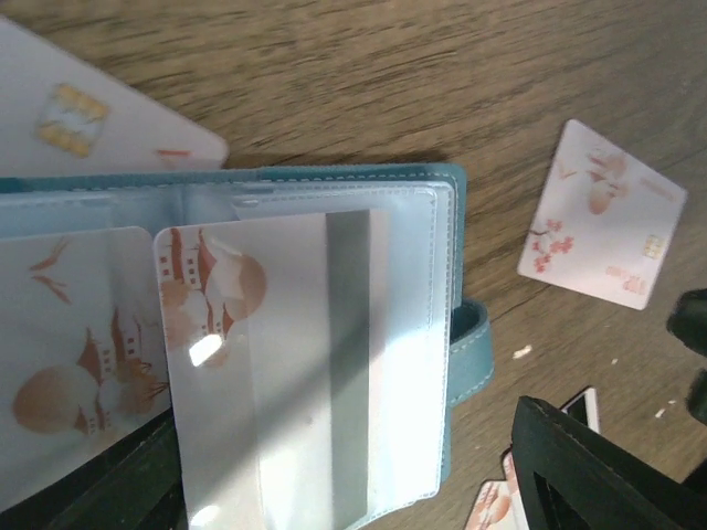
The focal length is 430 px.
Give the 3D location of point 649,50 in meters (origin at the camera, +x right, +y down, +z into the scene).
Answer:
(0.103, -0.078, 0.152)

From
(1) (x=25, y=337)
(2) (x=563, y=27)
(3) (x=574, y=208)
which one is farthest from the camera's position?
(3) (x=574, y=208)

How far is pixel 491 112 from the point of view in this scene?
0.126m

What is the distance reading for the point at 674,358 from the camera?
214 mm

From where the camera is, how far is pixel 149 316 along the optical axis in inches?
3.36

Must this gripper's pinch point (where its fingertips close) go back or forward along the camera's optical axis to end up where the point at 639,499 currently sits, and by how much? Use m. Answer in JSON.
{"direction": "back", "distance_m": 0.040}

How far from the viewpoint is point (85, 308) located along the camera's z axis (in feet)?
0.262

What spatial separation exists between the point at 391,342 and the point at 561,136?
0.091 metres

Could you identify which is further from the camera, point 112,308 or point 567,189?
point 567,189

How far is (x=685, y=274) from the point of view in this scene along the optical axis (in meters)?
0.200

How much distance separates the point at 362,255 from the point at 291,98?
0.040 m

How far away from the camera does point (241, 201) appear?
9.1 centimetres

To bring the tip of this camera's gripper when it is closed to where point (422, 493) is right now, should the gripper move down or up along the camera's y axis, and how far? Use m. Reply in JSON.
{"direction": "down", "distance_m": 0.033}

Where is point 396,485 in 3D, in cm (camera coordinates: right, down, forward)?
(1.1, 6.3, 12.4)

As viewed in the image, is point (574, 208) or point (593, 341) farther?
point (593, 341)

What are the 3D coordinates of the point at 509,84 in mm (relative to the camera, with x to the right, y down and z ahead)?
(45, -55, 127)

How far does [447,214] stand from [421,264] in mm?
15

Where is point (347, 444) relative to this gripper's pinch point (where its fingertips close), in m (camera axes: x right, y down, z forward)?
(-0.003, 0.011, 0.017)

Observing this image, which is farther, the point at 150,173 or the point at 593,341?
the point at 593,341

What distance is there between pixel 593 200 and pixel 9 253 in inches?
6.65

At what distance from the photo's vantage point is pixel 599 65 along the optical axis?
0.467 ft

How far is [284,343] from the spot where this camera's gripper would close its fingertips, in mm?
25

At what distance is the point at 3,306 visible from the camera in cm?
7.4

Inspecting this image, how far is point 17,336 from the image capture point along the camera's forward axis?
0.076 m

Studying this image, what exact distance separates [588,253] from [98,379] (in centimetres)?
16.0

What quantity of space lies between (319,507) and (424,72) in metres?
0.117

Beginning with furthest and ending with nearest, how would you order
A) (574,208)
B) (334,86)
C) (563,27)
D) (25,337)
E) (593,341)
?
1. (593,341)
2. (574,208)
3. (563,27)
4. (334,86)
5. (25,337)
